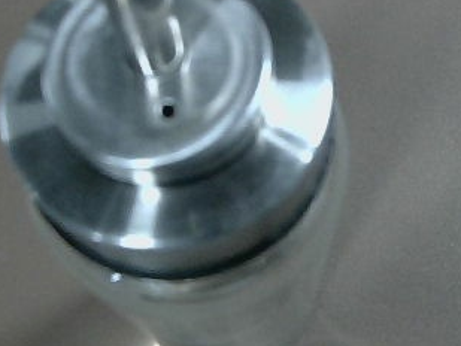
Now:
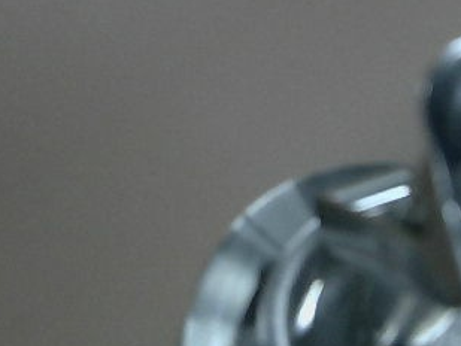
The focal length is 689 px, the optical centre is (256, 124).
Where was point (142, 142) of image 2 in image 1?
hidden
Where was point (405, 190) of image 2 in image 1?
moved
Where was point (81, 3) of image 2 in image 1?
out of view
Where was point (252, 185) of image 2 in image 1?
hidden
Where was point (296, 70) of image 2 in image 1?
out of view
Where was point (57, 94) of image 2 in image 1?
out of view
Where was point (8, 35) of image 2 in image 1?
out of view
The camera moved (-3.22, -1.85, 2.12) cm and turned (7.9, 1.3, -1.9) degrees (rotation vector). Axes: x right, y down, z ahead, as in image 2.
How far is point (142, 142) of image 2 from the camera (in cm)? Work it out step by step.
Same point in image 1: hidden, so can't triangulate
Depth ≈ 28.6 cm
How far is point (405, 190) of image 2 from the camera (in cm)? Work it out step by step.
Same point in image 1: it moved, so can't triangulate
Depth ≈ 10.3 cm
